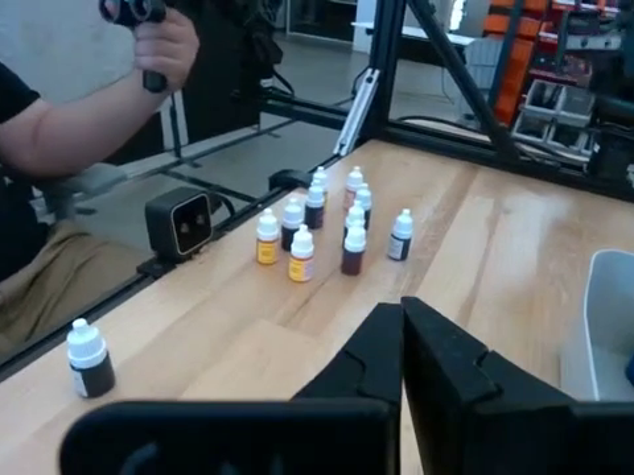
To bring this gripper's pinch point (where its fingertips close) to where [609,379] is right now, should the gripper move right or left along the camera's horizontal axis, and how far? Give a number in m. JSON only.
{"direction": "right", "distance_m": 0.180}

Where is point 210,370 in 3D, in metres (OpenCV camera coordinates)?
(-0.065, 0.082, 0.272)

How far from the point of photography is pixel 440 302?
13.46 inches

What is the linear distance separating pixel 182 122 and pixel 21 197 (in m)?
2.148

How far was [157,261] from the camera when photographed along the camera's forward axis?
1.189 ft

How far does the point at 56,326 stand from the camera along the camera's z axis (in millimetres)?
299

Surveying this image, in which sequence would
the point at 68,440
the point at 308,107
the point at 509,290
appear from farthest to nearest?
the point at 308,107 > the point at 509,290 > the point at 68,440

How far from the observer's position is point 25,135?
585 mm

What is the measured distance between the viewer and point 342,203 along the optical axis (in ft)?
1.598

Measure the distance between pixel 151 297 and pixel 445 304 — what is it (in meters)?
0.227

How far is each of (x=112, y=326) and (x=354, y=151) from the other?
1.444 ft

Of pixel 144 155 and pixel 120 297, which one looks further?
pixel 144 155

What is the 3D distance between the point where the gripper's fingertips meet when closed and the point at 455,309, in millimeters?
249

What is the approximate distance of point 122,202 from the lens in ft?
7.036

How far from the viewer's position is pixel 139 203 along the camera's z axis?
2140 mm

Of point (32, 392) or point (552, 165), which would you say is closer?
point (32, 392)

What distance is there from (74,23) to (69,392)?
2.129 m

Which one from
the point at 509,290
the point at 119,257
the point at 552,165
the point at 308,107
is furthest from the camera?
the point at 308,107

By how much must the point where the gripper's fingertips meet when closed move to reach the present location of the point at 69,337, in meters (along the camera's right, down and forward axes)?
(-0.151, 0.033, 0.129)

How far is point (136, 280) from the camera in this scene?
34.6 cm

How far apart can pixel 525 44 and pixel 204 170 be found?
187.1cm

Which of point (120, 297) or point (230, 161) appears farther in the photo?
point (230, 161)

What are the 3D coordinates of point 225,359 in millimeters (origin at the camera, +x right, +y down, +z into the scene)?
(-58, 78, 280)

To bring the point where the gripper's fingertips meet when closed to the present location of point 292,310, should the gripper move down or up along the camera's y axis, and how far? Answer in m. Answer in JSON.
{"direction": "down", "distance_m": 0.036}

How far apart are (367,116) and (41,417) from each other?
1.893ft

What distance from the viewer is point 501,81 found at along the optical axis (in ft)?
7.341

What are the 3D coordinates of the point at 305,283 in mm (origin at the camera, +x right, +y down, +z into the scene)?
(-8, 37, 354)
